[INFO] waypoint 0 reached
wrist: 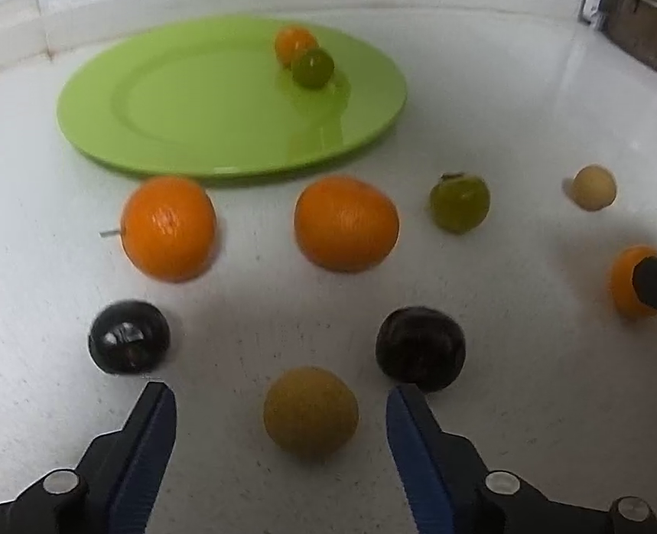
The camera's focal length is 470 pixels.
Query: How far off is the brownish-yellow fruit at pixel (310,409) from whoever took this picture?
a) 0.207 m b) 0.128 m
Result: b
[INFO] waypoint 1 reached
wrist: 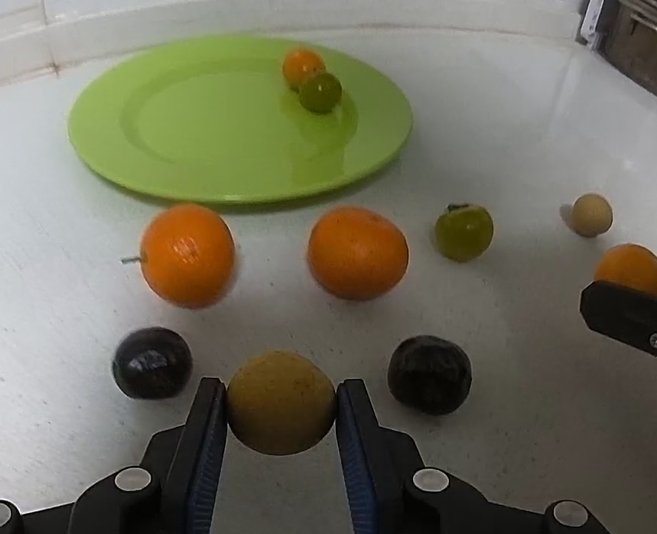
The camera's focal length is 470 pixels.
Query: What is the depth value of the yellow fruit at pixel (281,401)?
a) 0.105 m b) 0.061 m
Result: a
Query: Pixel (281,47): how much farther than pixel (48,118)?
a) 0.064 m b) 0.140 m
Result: a
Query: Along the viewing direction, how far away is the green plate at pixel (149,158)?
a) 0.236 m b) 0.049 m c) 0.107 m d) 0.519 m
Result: a
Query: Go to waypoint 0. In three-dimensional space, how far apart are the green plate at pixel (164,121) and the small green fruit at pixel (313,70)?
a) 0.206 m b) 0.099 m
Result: b
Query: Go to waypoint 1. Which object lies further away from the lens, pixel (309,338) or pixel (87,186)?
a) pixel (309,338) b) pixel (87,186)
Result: b
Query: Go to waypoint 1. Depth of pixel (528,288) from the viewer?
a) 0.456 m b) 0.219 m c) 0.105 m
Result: b
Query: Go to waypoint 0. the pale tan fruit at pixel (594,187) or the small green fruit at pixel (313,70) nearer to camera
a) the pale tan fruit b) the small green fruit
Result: a
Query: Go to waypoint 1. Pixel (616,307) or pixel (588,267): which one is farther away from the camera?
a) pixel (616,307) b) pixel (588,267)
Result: b
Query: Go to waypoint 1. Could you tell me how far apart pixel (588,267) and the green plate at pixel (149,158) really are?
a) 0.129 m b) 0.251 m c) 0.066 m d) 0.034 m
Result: b
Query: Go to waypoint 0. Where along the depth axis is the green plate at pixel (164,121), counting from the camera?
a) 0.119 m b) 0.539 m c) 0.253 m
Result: c
